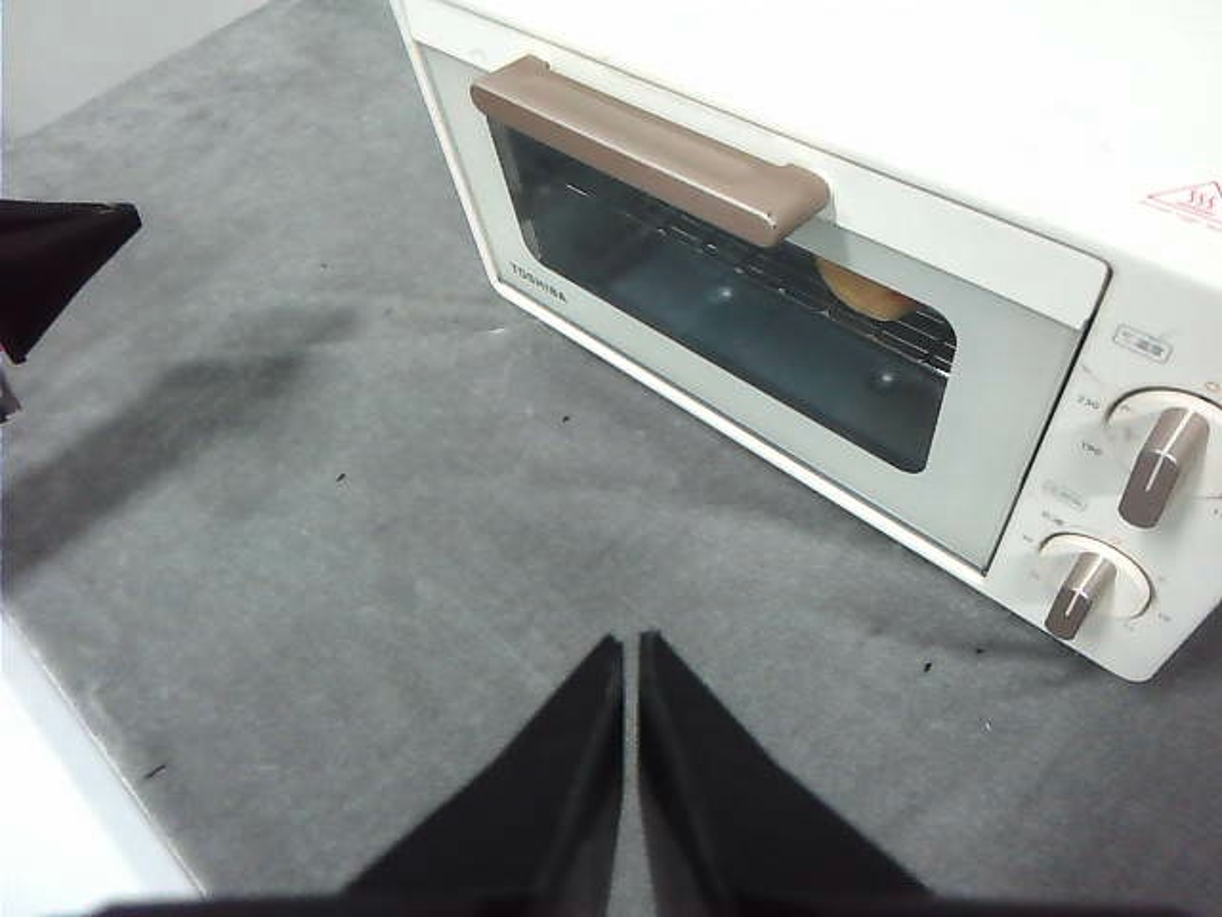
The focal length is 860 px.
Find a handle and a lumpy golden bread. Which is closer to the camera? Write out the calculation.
Handle: pixel (753, 199), depth ≈ 25.3 cm
Lumpy golden bread: pixel (875, 300), depth ≈ 29.7 cm
Depths: 25.3 < 29.7
Closer to the camera: handle
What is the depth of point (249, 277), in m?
0.570
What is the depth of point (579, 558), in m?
0.413
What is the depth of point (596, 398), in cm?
47.0
